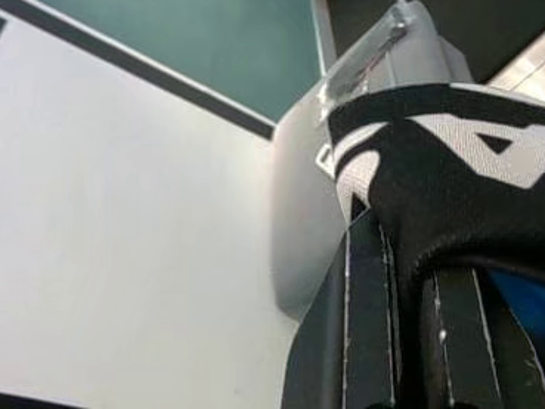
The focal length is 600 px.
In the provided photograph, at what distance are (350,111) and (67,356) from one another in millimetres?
929

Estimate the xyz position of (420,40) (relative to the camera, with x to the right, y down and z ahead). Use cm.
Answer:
(28.2, -31.3, 110.1)

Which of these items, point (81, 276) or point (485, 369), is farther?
point (81, 276)

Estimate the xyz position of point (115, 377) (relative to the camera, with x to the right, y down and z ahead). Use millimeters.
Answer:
(-234, 261, 978)

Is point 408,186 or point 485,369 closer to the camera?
point 485,369

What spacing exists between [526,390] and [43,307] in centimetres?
99.1

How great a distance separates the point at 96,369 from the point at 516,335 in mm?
973

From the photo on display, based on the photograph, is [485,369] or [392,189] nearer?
[485,369]

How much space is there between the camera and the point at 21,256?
1.00 m

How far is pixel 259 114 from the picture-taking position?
154.1 centimetres

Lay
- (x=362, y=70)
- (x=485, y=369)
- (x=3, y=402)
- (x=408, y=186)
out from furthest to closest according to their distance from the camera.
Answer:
(x=362, y=70) > (x=3, y=402) > (x=408, y=186) > (x=485, y=369)

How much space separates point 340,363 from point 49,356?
957 millimetres

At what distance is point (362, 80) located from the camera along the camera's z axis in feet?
3.85

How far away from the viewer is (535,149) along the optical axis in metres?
0.09

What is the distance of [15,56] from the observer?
3.942ft

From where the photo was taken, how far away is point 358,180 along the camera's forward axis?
105 mm

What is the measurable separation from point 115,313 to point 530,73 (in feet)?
3.20

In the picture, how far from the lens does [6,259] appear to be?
981 mm

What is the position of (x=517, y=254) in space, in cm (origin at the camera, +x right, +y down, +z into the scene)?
(3.6, 0.8, 8.5)

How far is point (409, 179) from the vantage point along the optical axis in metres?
0.09

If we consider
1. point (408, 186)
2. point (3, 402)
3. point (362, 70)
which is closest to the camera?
point (408, 186)

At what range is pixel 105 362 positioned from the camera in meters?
0.98

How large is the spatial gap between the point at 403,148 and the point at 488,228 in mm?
23
